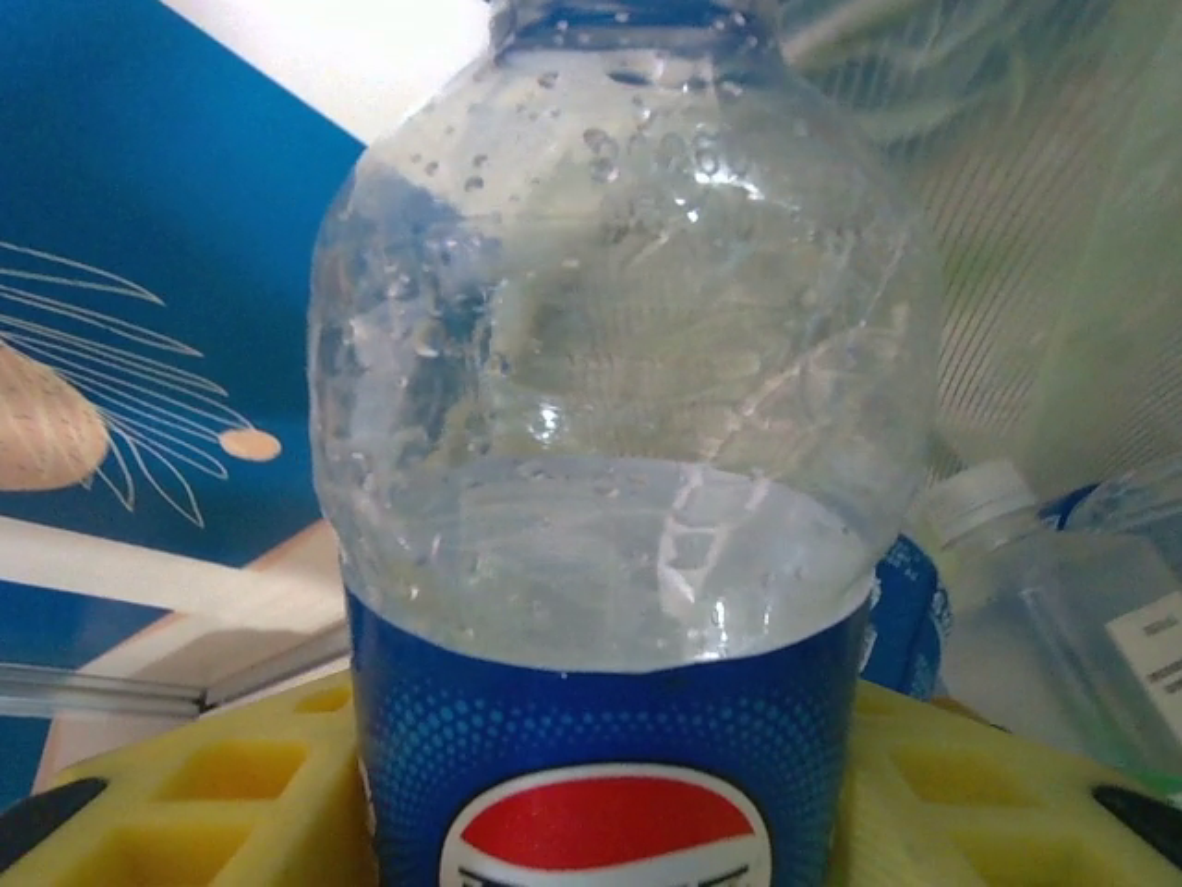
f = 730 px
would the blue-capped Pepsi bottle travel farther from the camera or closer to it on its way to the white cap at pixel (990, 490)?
Farther
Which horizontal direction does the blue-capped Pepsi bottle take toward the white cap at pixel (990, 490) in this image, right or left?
Right
